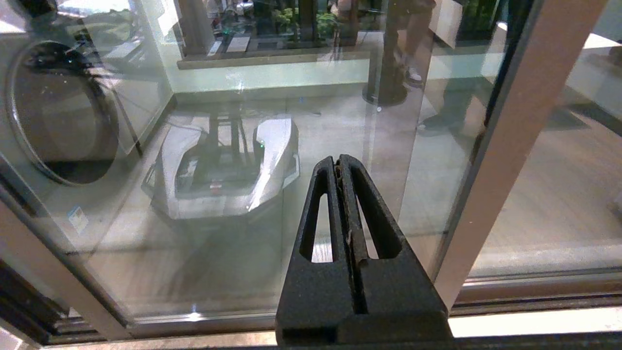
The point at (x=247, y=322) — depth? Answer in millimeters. 934 millimeters
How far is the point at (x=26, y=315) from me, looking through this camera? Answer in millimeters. 862 millimeters
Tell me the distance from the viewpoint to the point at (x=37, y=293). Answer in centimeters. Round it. 91 centimeters
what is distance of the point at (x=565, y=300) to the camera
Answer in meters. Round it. 0.98 meters
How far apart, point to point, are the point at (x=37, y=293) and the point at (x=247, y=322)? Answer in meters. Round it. 0.62 meters
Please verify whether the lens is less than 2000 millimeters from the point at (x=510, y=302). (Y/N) Y
